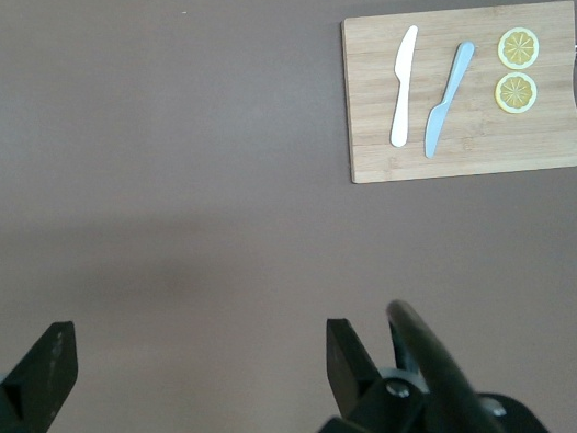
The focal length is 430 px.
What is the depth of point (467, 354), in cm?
63.9
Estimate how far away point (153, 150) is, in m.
0.63
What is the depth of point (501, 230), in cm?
63.0
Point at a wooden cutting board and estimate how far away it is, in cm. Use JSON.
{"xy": [485, 139], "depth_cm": 61.4}
